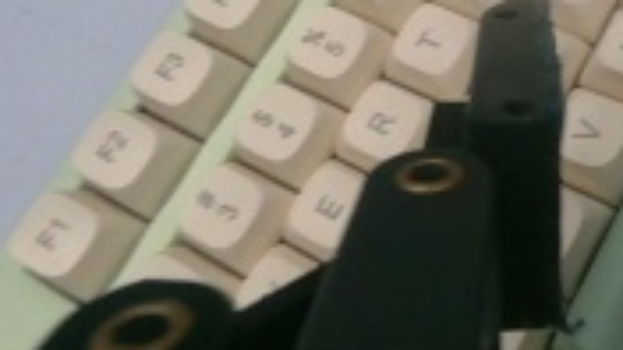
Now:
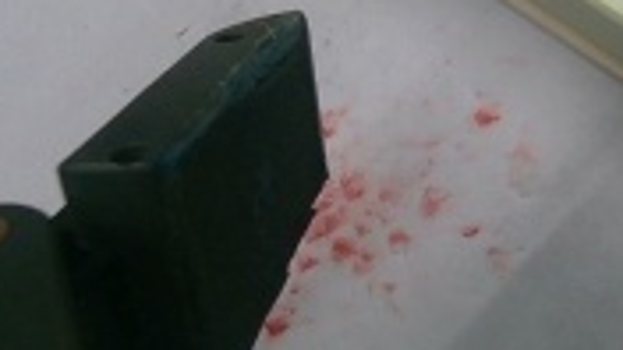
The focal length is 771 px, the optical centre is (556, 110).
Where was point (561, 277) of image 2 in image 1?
out of view
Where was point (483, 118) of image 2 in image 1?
out of view
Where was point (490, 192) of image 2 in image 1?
out of view
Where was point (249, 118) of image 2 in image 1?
on the gripper
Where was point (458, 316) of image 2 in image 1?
out of view
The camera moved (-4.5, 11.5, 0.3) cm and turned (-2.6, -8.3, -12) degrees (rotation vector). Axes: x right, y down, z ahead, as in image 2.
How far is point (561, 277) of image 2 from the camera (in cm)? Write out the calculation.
Same point in image 1: out of view, so can't triangulate
Depth by eye ≈ 12.1 cm
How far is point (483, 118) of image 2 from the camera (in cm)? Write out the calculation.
Same point in image 1: out of view, so can't triangulate
Depth by eye ≈ 13.7 cm
